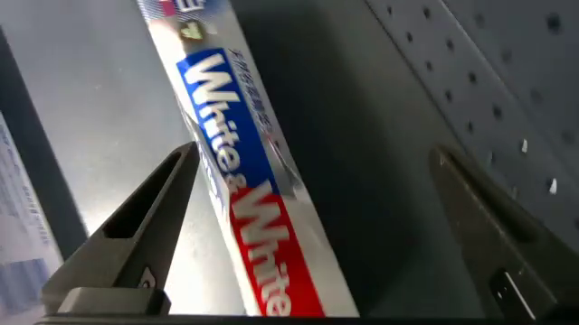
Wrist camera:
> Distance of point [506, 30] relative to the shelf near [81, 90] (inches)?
10.8 in
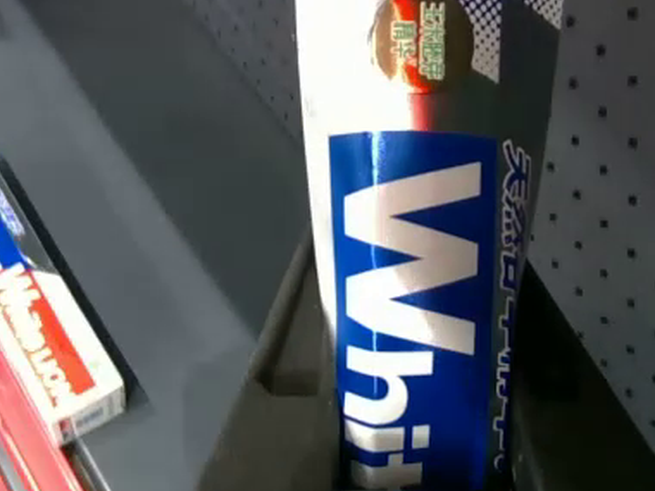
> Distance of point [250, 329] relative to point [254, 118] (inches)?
9.2 in
